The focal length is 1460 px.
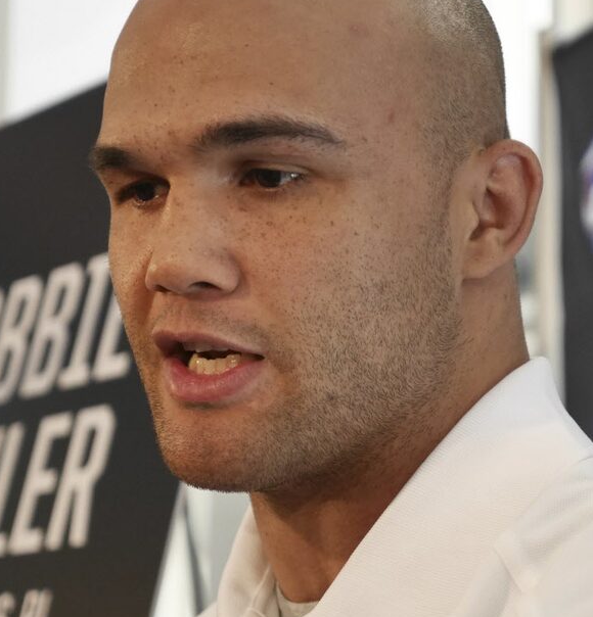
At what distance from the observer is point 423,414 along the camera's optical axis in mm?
1413

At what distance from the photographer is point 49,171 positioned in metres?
3.23

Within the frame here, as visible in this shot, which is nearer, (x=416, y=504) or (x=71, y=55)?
(x=416, y=504)

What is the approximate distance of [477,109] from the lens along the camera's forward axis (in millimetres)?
1477

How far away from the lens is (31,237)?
126 inches

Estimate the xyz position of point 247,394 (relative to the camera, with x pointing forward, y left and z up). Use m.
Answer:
(1.34, 0.04, -0.08)

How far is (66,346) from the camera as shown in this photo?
3026mm

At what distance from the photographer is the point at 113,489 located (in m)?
2.73

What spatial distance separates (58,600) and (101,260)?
68cm

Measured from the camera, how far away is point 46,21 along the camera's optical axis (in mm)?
4623

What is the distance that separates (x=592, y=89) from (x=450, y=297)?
170 centimetres

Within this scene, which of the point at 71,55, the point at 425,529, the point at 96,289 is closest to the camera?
the point at 425,529

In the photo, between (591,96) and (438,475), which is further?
(591,96)

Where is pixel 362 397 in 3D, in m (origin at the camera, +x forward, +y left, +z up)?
(1.38, -0.06, -0.08)

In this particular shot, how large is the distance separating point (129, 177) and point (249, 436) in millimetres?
301

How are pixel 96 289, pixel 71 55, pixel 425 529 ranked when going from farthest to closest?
pixel 71 55
pixel 96 289
pixel 425 529

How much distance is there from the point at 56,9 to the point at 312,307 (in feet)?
11.4

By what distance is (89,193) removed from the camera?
3.05m

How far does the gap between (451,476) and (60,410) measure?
5.82 ft

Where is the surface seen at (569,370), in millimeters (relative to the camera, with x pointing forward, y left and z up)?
(2899, -539, -122)

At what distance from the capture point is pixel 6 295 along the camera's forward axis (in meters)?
3.25

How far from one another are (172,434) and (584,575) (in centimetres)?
43

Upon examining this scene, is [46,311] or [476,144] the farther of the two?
[46,311]
